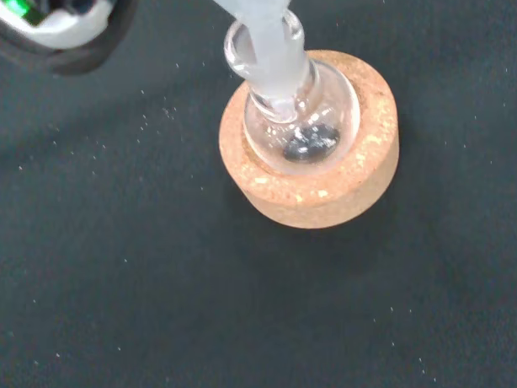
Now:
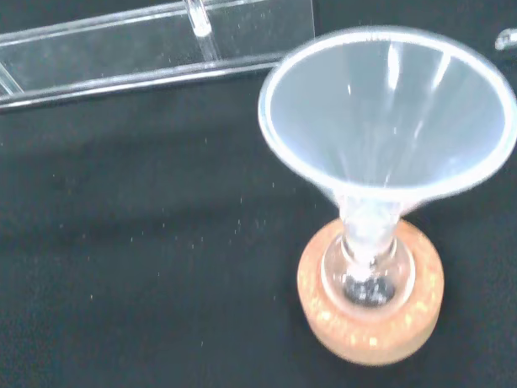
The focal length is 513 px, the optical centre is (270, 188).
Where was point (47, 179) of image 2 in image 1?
out of view
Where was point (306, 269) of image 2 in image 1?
[229, 136]
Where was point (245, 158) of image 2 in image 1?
[137, 44]
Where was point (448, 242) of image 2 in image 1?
[392, 71]
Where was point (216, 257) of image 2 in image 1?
[126, 162]
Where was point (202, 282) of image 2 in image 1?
[114, 194]
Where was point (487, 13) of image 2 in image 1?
out of view
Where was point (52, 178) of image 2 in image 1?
out of view
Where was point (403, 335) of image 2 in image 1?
[358, 176]
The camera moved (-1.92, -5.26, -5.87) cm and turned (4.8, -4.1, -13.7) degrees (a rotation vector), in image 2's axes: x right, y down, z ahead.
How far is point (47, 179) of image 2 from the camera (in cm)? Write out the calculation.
In image 1: out of view, so can't triangulate
Depth by eye ≈ 41.1 cm
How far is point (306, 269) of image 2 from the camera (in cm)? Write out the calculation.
In image 1: (229, 136)
Lens distortion: small
Without the rotation = (229, 136) rotated by (-4.8, 4.1, 13.7) degrees = (274, 175)
Shift in y = 175 − 269 = -94 px
Pixels from centre = 175 − 188 = -13 px
Depth = (focal length × move down − pixels from centre × move ahead) / shift = (513 × (-5.26) − (-13) × (-5.87)) / (-94) = (-2698.38 − 76.31) / (-94) = -2774.69 / (-94) = 29.5 cm
